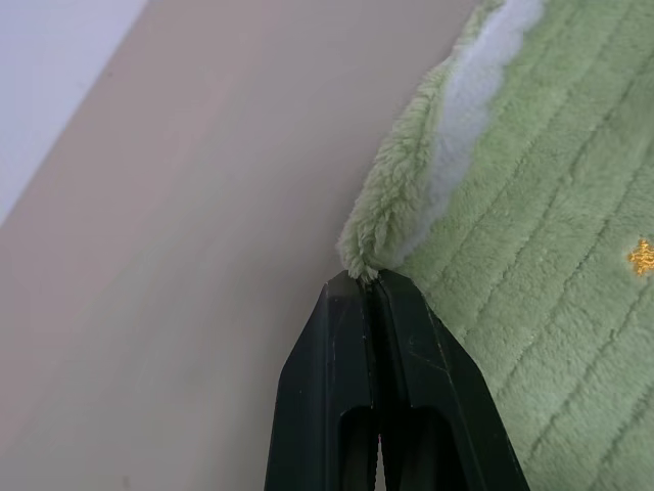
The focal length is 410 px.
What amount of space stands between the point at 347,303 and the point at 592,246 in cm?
6.3

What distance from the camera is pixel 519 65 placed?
109mm

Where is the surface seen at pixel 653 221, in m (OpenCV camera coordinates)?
(0.076, -0.006, 0.092)

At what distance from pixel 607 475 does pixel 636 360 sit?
0.024m

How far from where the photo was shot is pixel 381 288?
80mm

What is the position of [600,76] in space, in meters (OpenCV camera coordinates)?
(0.073, -0.046, 0.106)

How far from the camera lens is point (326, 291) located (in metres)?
0.081

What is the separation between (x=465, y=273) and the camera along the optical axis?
0.098 m

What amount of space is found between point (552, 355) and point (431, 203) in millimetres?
44

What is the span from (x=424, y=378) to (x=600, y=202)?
0.070 metres

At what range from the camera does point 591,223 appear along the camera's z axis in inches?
3.77

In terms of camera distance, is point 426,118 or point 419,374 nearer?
point 419,374

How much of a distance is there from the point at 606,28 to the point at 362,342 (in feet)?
0.371

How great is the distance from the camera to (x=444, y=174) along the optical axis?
10.1 centimetres

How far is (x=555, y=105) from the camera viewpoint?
0.349ft

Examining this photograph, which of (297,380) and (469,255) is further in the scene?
(469,255)

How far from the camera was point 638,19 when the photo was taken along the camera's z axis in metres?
0.109

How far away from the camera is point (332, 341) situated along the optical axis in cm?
6.7

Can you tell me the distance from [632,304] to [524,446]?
0.130 ft

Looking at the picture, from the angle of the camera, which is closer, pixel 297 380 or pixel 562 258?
pixel 297 380

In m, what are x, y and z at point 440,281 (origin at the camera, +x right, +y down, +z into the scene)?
(0.028, 0.008, 0.098)
